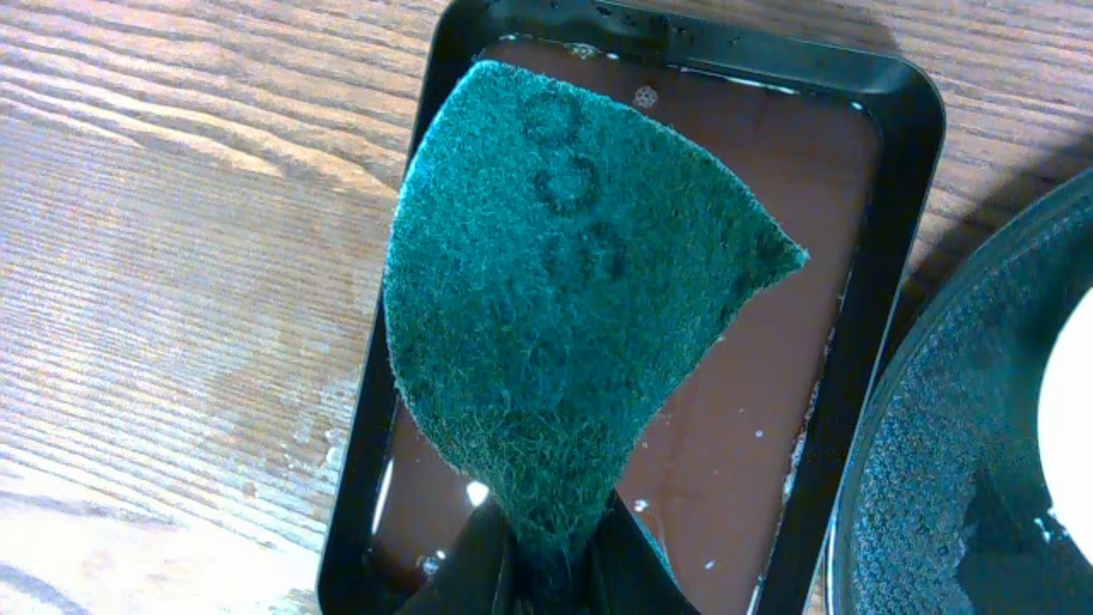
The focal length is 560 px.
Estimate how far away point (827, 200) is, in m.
0.23
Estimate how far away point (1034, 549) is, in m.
0.23
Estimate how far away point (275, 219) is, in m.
0.26
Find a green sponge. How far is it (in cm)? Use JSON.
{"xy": [590, 246], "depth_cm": 7.5}
